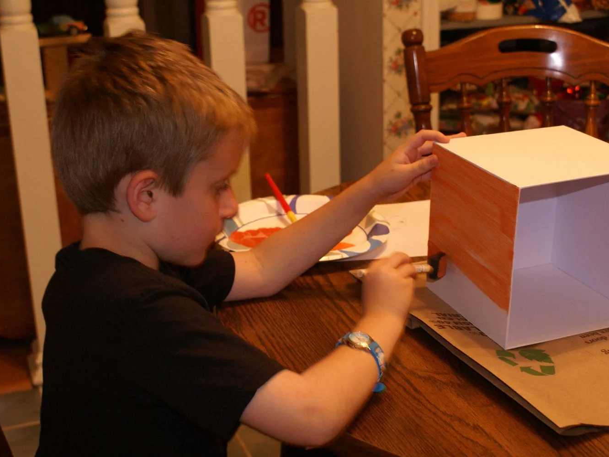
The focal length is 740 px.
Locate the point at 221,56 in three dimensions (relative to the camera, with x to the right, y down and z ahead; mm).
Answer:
(-205, -422, 1832)

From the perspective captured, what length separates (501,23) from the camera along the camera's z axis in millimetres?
2239

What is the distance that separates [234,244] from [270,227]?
85 millimetres

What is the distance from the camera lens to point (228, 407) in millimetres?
726

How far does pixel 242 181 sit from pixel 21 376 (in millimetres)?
845

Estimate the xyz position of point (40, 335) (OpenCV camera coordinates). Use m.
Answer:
(-0.69, 0.28, 1.94)

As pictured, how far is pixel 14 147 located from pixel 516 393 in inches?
54.5

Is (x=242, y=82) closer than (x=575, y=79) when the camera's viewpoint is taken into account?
No

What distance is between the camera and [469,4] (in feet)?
7.08

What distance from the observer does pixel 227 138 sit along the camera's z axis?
2.77 ft

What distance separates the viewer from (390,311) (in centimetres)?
85

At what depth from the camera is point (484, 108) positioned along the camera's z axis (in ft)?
7.66

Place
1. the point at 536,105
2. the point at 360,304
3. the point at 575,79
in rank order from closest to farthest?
the point at 360,304
the point at 575,79
the point at 536,105

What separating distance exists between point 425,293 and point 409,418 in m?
0.26

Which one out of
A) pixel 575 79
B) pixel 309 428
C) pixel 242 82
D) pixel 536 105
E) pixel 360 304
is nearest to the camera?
pixel 309 428

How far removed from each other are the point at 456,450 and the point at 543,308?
29 centimetres

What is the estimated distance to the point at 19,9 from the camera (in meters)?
1.67

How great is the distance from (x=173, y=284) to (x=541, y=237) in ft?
1.69

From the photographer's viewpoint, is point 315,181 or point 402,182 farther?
point 315,181

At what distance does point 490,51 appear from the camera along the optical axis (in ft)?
4.96

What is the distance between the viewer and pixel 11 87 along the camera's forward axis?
1690mm

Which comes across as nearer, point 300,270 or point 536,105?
point 300,270

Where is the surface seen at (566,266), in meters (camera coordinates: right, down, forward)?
(0.35, 0.05, 1.00)
